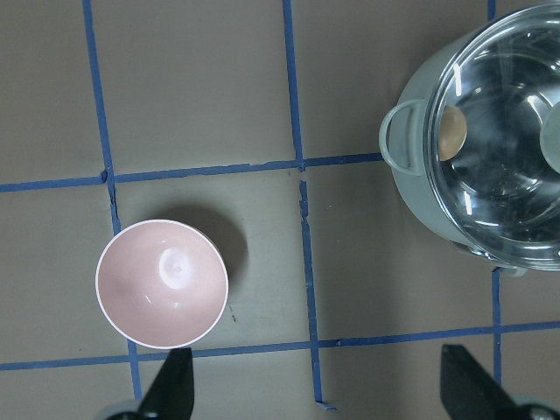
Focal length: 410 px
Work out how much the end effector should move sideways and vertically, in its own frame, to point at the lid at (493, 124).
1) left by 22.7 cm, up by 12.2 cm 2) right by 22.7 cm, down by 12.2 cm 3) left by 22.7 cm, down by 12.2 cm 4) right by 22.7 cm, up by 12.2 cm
4
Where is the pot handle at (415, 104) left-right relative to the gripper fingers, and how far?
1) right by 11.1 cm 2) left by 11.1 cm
1
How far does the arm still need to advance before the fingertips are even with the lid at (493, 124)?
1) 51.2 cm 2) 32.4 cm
2
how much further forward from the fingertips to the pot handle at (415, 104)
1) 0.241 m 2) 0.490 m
1
